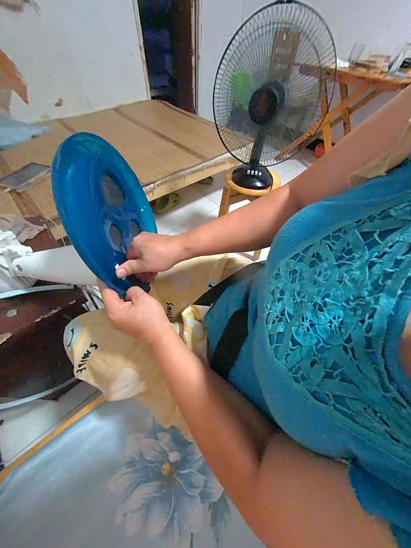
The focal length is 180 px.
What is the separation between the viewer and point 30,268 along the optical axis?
0.365 m

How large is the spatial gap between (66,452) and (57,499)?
0.060 meters

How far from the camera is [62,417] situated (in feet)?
2.255

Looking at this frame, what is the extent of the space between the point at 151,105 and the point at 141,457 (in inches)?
83.58

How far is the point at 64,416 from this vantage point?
692mm

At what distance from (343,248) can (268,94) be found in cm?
76.7

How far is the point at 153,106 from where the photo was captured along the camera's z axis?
153.0cm

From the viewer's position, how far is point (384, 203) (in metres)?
0.138

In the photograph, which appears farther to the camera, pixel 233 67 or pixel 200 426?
pixel 233 67

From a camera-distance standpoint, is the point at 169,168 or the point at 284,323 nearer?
the point at 284,323

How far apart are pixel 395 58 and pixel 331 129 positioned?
484 millimetres

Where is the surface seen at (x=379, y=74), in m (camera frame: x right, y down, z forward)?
(1.324, -1.529, 1.415)

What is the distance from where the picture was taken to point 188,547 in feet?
1.012

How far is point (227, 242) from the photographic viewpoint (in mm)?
293

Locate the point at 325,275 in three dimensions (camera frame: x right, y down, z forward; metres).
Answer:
(0.097, 0.001, 0.149)

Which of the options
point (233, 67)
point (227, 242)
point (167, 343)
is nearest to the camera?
point (167, 343)

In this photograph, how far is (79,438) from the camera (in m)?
0.366

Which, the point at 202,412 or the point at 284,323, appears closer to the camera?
the point at 284,323

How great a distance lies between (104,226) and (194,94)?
231.6 centimetres

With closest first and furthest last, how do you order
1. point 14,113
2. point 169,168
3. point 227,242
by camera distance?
1. point 227,242
2. point 169,168
3. point 14,113

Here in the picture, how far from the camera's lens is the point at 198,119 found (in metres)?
1.412

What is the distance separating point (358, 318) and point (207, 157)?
1268 mm

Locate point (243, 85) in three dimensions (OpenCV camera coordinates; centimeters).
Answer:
(13.8, -69.9, 68.5)
